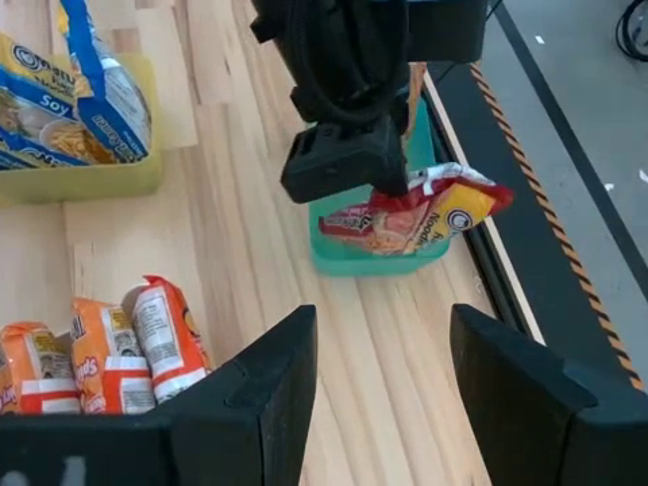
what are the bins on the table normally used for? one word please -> storage
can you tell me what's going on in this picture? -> a black robot gripper is holding a red and yellow noodle packet over a teal bin on a wooden table, with more snack or noodle packets in view on the left.
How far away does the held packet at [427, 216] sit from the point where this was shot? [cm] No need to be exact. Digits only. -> 32
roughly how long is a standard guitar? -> about 1 metre
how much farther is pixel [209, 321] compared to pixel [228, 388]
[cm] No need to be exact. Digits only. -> 34
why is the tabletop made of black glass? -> it isn't, it's light wood
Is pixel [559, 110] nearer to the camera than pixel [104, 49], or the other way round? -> pixel [104, 49]
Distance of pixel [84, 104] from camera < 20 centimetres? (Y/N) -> N.
